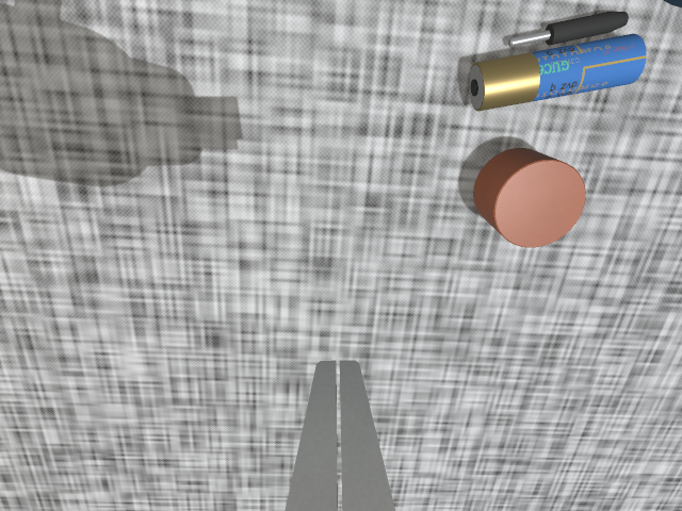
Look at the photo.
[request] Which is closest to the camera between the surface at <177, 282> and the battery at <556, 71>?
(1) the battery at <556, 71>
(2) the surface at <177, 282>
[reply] (1) the battery at <556, 71>
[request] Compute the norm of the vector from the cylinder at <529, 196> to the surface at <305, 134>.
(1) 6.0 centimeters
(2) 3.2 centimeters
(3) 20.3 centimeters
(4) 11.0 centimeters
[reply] (4) 11.0 centimeters
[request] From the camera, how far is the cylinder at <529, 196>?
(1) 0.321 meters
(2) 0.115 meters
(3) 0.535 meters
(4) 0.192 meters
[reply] (4) 0.192 meters
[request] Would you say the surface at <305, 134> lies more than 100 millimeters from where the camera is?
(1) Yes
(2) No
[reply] (1) Yes
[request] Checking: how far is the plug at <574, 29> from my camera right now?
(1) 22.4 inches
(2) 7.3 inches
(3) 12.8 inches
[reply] (2) 7.3 inches
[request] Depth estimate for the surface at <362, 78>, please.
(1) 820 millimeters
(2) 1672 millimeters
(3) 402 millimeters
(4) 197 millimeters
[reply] (4) 197 millimeters
